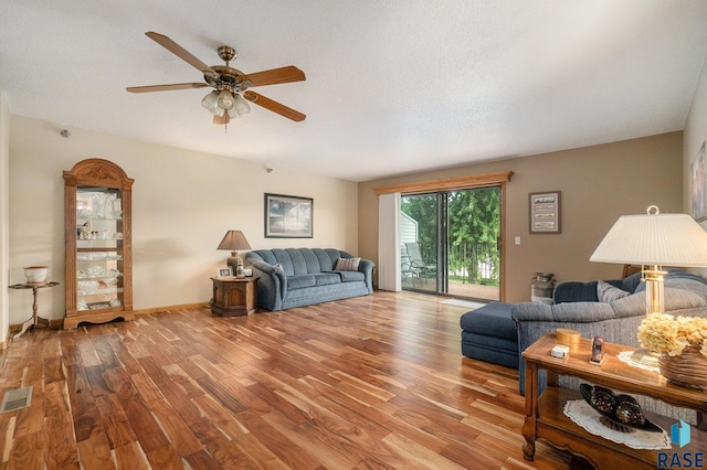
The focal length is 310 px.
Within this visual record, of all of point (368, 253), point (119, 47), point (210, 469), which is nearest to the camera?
point (210, 469)

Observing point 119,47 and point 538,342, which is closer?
point 538,342

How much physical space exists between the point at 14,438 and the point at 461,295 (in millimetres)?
5874

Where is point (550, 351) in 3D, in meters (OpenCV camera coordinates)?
(1.05, 0.62, 1.65)

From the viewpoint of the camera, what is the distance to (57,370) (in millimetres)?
2648

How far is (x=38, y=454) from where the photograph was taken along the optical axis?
1633 mm

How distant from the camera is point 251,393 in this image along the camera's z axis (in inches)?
90.5

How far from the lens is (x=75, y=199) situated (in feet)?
12.9

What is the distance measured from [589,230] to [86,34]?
19.3ft

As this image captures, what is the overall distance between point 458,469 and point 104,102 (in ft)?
14.3

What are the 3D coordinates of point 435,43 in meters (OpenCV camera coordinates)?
(0.58, -1.35, 2.17)

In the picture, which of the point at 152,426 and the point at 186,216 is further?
the point at 186,216

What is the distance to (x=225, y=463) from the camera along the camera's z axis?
1.58 m

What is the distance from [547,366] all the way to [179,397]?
2371 mm

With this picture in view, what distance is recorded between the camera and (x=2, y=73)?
2670mm

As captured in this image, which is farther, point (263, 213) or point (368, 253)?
point (368, 253)

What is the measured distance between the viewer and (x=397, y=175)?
22.2 ft

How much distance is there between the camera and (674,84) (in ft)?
8.95

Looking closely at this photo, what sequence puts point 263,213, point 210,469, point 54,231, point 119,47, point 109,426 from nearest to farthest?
point 210,469 → point 109,426 → point 119,47 → point 54,231 → point 263,213

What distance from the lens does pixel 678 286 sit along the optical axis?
1955mm

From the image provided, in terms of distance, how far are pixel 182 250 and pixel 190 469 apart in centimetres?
400

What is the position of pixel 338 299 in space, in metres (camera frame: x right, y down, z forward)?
(-0.28, 1.20, 5.76)

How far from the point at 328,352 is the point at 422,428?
141 centimetres
